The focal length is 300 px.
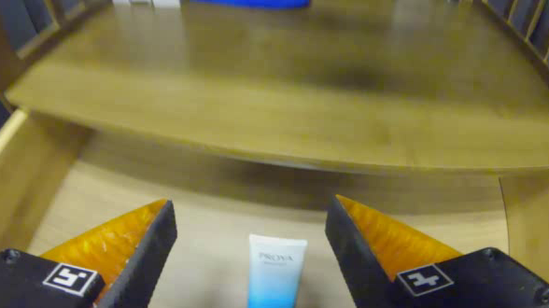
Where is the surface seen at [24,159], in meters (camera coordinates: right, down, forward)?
(-0.219, 0.023, 0.200)

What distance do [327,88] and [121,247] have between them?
166 millimetres

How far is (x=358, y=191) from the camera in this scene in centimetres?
28.0

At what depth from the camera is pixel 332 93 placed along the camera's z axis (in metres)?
0.197

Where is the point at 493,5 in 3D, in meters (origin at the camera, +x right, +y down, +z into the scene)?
(0.332, -0.218, 0.298)

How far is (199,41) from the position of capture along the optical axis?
0.232 meters

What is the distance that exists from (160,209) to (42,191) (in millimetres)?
193

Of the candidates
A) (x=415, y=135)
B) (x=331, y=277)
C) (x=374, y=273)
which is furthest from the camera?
(x=331, y=277)

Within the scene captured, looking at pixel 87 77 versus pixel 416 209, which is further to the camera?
pixel 416 209

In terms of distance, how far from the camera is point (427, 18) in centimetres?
27.9

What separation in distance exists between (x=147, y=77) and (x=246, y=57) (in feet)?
0.255

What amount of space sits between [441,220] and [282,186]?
0.536 feet

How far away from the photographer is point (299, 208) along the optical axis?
27.3 centimetres

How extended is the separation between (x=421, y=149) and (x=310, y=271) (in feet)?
0.497

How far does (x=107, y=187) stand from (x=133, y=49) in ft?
0.520

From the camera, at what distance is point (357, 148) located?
169 mm

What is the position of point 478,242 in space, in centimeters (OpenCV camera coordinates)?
(20.1, 11.8, 23.7)

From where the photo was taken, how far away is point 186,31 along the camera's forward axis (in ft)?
0.795

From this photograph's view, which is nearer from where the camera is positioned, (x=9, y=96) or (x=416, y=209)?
(x=9, y=96)

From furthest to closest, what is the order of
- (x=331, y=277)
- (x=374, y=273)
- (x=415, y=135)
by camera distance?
(x=331, y=277), (x=415, y=135), (x=374, y=273)

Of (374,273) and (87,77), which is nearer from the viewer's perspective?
(374,273)

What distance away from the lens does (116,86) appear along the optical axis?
194mm

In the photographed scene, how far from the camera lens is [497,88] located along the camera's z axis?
0.205 m
